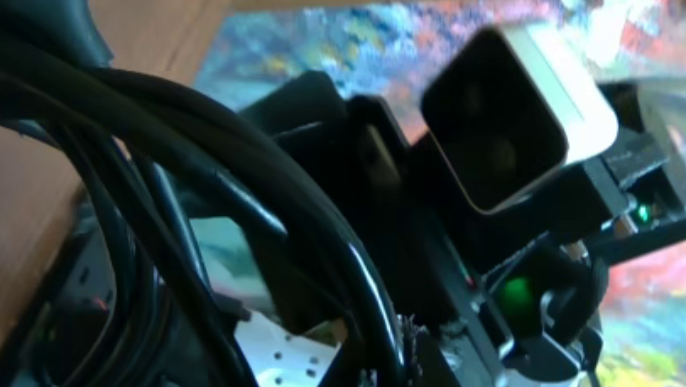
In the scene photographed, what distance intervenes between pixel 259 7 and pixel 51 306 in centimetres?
53.8

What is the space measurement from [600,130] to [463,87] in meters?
0.04

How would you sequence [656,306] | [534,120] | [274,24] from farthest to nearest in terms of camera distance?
[656,306], [274,24], [534,120]

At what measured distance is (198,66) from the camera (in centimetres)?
74.1

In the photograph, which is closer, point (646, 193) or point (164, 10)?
point (646, 193)

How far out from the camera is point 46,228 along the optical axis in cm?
49.4

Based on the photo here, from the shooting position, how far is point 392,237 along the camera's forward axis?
0.18 metres

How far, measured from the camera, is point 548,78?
0.456ft

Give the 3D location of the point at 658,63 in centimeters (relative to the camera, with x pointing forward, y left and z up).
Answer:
(82.9, -51.0, 21.0)

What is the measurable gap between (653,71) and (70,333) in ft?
2.86

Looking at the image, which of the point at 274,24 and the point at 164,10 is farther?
the point at 274,24

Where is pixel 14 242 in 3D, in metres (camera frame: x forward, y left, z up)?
(0.464, 0.258, -0.038)

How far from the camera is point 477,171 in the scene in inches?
6.35

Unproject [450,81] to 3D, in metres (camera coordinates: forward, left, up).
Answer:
(0.160, -0.032, 0.033)

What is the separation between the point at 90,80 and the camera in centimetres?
8.6

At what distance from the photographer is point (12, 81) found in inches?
3.35

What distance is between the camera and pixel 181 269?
9.7 cm

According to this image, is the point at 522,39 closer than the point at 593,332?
Yes

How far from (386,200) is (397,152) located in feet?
0.07

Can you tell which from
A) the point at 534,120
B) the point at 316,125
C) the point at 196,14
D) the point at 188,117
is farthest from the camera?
the point at 196,14

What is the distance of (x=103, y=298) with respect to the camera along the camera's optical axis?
1.708 ft

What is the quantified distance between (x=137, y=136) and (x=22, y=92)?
1.8 cm
